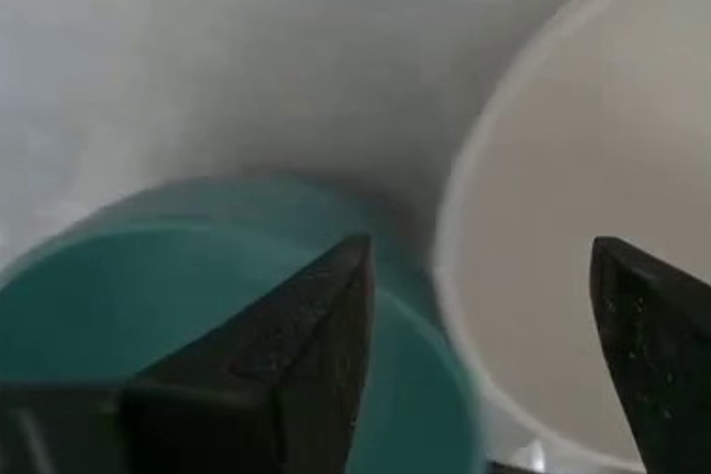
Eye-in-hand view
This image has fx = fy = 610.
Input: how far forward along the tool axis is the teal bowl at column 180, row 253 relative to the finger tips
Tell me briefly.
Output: Approximately 9.9 cm.
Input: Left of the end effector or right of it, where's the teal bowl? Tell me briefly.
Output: left
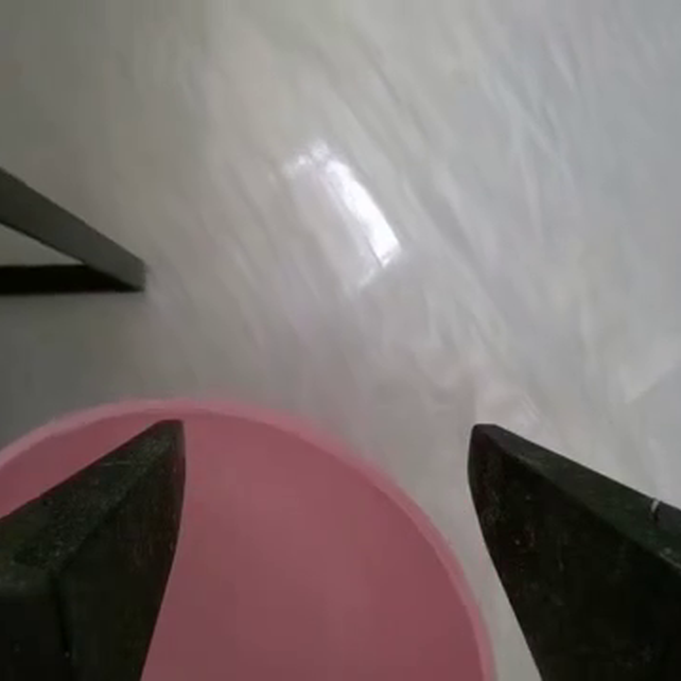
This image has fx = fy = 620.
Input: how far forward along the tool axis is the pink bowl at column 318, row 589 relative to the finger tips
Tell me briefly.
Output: Approximately 6.8 cm.
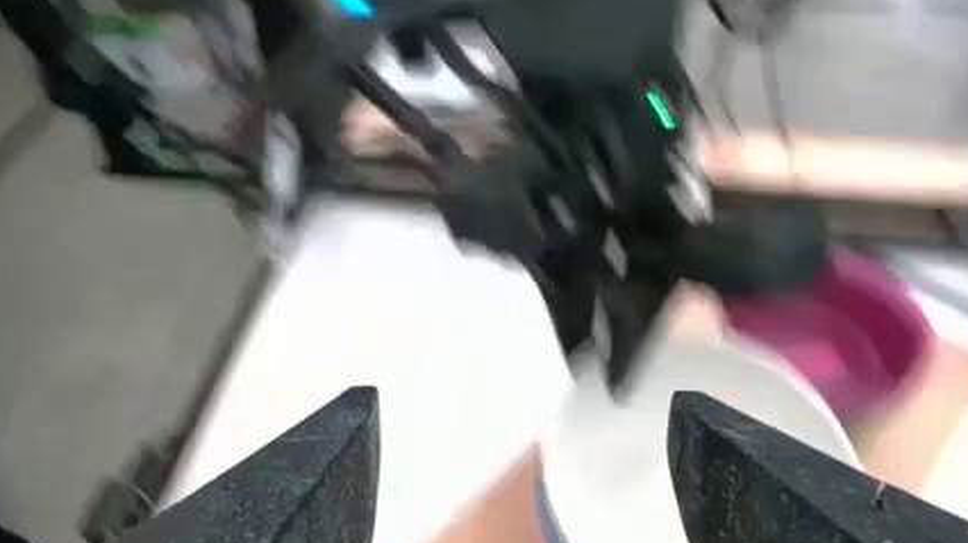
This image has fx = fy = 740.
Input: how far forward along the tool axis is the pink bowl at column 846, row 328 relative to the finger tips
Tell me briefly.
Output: Approximately 34.8 cm.
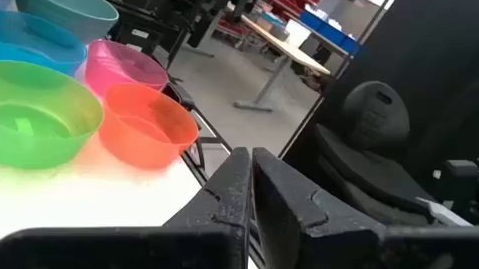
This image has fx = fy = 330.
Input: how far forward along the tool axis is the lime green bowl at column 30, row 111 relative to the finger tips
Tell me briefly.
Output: Approximately 23.2 cm.
